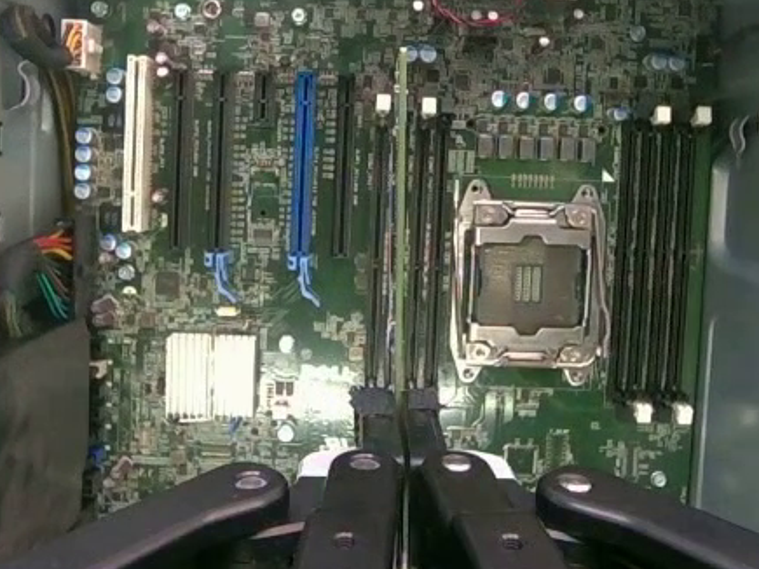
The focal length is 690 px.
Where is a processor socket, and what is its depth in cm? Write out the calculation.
Pixel: (529, 308)
Edges: (528, 367), (533, 203)
Size in the image = sqrt((533 - 528)^2 + (367 - 203)^2) = 164 px
True size ≈ 8.3 cm
Depth = focal length * true size / size in the image = 690 * 8.3 / 164 = 34.9 cm
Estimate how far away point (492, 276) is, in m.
0.35
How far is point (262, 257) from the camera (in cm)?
35.0
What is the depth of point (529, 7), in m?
0.35
